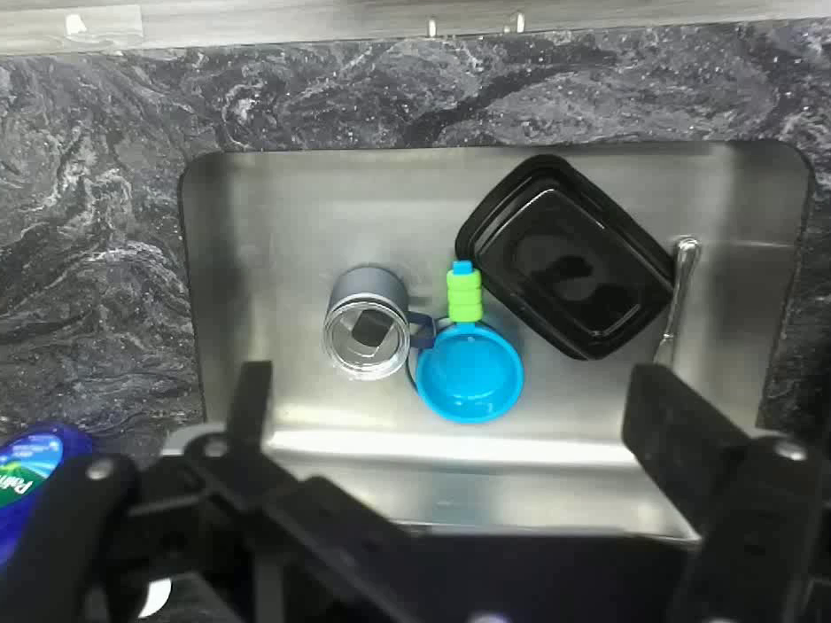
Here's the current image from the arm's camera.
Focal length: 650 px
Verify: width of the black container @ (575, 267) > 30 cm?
No
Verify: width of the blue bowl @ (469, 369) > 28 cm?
No
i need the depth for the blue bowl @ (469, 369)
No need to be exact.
76 cm
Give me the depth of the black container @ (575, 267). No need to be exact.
66 cm
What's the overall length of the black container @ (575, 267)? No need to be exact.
21 cm
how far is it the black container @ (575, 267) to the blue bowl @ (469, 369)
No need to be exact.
17 cm
